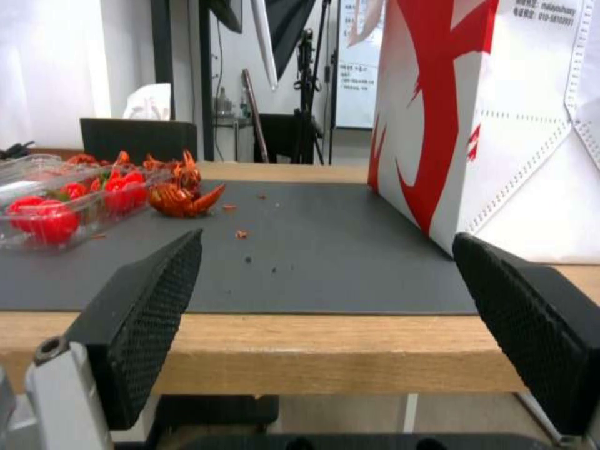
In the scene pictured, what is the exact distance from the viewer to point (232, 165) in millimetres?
767

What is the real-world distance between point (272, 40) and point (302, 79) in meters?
0.825

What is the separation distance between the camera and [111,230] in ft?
1.041

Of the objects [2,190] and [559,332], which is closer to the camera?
[559,332]

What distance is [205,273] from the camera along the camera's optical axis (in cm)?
23.8

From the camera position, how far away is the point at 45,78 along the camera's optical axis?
0.708 m

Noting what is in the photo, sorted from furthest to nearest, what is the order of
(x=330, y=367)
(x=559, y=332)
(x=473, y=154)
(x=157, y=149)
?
(x=157, y=149) > (x=473, y=154) > (x=330, y=367) > (x=559, y=332)

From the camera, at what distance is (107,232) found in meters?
0.314

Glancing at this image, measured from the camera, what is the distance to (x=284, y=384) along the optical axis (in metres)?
0.166

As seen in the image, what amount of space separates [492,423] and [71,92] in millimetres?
1573

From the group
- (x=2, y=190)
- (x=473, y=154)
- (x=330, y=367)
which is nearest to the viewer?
(x=330, y=367)

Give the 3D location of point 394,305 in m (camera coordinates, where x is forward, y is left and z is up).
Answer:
(0.200, -0.061, -0.040)

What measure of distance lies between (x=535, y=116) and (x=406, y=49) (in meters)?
0.154

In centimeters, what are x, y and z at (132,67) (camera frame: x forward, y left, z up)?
(86.8, 49.0, 34.5)

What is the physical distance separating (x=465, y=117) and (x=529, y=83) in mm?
51

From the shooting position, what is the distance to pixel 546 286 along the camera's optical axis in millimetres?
85

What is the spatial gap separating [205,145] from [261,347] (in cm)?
142.9

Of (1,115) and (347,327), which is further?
(1,115)

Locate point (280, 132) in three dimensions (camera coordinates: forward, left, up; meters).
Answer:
(2.713, 0.188, 0.630)

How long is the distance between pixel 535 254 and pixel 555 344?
247 mm

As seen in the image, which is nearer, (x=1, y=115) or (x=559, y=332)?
(x=559, y=332)

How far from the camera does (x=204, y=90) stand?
1.385 metres

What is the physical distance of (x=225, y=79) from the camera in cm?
261.0
